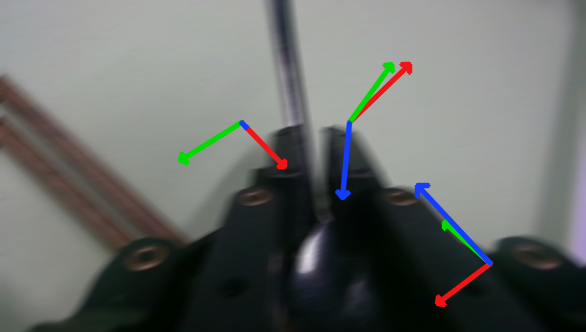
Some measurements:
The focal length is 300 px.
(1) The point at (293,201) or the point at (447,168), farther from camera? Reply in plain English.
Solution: The more distant is the point at (447,168).
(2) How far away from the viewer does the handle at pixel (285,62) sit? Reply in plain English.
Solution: It's roughly 13.9 cm from the lens.
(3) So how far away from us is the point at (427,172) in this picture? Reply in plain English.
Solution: About 13.3 cm from the camera.
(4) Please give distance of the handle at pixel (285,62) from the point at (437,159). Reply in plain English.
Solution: 8.3 cm or so.
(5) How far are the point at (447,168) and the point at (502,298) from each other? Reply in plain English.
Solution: Just about 9.8 cm.
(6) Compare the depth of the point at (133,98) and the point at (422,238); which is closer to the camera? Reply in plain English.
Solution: Going with the point at (422,238).
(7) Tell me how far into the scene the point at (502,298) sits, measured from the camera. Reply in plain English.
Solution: Its depth is about 4.9 cm.
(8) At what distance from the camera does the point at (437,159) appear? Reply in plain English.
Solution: About 13.8 cm.
